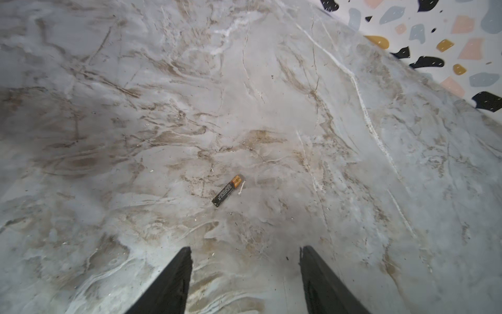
* **end effector lateral offset to the loose battery:** left: 0.8 inches
* **approach-axis distance from the fingertips to the loose battery:** 4.4 inches
